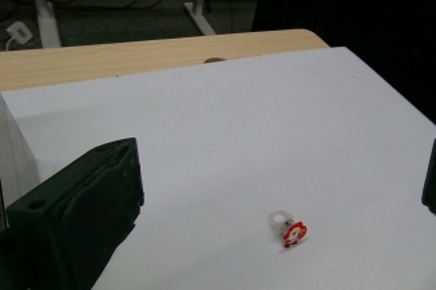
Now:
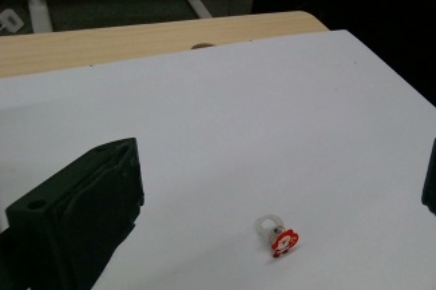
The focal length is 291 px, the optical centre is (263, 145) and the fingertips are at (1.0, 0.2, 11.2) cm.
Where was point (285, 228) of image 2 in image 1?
[295, 221]
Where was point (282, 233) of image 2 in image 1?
[293, 225]
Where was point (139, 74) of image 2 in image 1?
[160, 85]
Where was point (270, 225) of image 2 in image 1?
[281, 219]
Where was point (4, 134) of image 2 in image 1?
[45, 135]
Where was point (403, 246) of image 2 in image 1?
[401, 241]
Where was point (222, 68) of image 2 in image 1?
[233, 81]
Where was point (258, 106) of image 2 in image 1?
[266, 115]
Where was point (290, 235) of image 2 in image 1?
[300, 227]
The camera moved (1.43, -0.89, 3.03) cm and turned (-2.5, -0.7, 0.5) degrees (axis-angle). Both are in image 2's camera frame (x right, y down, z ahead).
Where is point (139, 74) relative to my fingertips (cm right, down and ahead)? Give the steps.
In image 1: (160, 85)
Lens distortion: small
With the camera's turn undone = (160, 85) rotated by (2.5, 0.7, -0.5) degrees = (162, 73)
Parallax in x = 162 - 139 = 23 px
Pixels from centre = 162 - 263 = -101 px
Depth = (focal length * move right - pixels from centre * move ahead) / parallax = (291 * 1.43 - (-101) * 3.03) / 23 = (416.13 - (-306.03)) / 23 = 722.16 / 23 = 31.4 cm
Right of the camera = (x - centre x) * depth / focal length = (139 - 263) * 31.4 / 291 = -13.4 cm
Down from the camera = (y - centre y) * depth / focal length = (74 - 145) * 31.4 / 291 = -7.7 cm
From the fingertips = (right, down, depth) - fingertips = (-13.4, -7.7, 31.4) - (1.0, 0.2, 11.2) = (-14.4, -7.9, 20.2) cm
If I closed now, would that point be between the fingertips? no
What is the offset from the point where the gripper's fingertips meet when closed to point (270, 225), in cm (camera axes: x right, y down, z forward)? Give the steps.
In image 1: (281, 219)
Lens distortion: small
With the camera's turn undone = (281, 219) rotated by (2.5, 0.7, -0.5) degrees = (285, 206)
Parallax in y = 206 - 225 = -19 px
Pixels from centre = 206 - 145 = 61 px
Depth = (focal length * move down - pixels from centre * move ahead) / parallax = (291 * (-0.89) - 61 * 3.03) / (-19) = (-258.99 - 184.83) / (-19) = -443.82 / (-19) = 23.4 cm
Right of the camera = (x - centre x) * depth / focal length = (270 - 263) * 23.4 / 291 = 0.6 cm
Down from the camera = (y - centre y) * depth / focal length = (225 - 145) * 23.4 / 291 = 6.4 cm
From the fingertips = (right, down, depth) - fingertips = (0.6, 6.4, 23.4) - (1.0, 0.2, 11.2) = (-0.4, 6.2, 12.2) cm
If I closed now, would that point be between the fingertips? no
